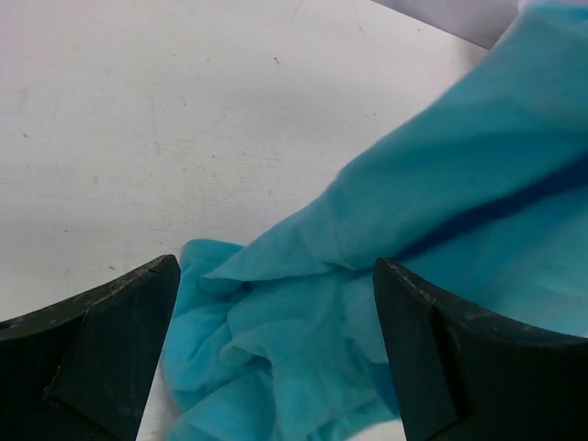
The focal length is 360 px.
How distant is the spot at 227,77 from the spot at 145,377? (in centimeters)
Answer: 36.2 cm.
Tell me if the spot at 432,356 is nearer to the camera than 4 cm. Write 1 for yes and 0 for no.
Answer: 0
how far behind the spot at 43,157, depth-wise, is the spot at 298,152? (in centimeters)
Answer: 11.6 cm.
